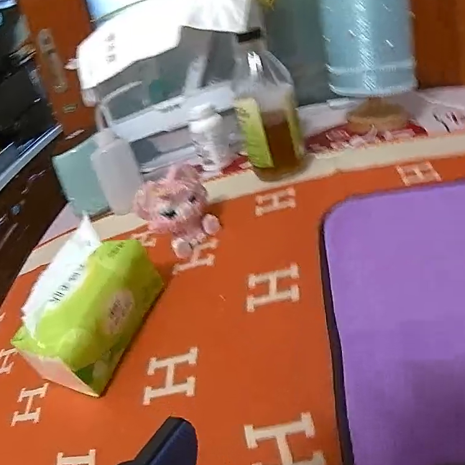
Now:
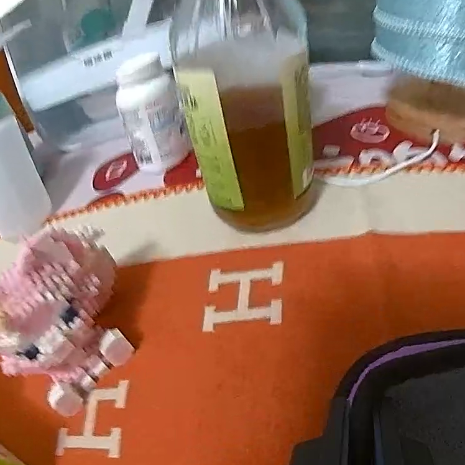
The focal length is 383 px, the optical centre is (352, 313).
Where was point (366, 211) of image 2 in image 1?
[335, 165]
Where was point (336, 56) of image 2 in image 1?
[315, 100]
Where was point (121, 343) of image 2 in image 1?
[214, 221]
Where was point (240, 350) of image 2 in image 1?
[275, 217]
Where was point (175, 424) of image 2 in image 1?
[244, 245]
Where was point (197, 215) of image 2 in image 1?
[246, 180]
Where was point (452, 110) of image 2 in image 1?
[382, 114]
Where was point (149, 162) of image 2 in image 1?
[212, 164]
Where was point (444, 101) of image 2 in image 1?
[377, 110]
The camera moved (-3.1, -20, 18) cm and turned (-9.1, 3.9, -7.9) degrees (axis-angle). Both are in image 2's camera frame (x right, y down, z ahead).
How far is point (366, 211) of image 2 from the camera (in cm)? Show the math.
Match in image 1: (335, 165)
Lens distortion: too large to triangulate
Estimated depth ≈ 25.8 cm
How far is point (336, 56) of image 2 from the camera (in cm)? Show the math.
Match in image 1: (315, 100)
Lens distortion: too large to triangulate
Estimated depth ≈ 44.9 cm
